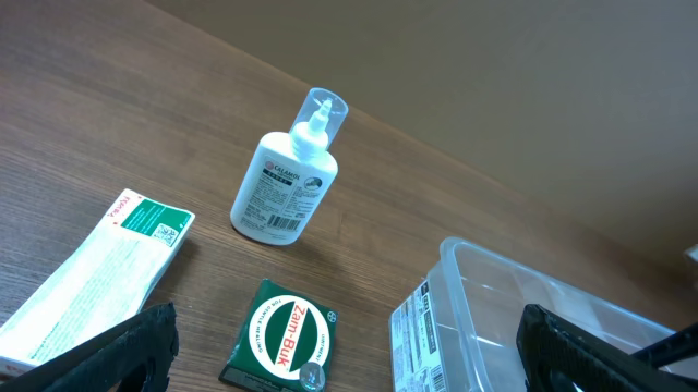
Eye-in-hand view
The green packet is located 0.153 m from the end effector's fingertips.
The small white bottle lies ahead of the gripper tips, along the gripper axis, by 0.170 m.
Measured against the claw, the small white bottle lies left.
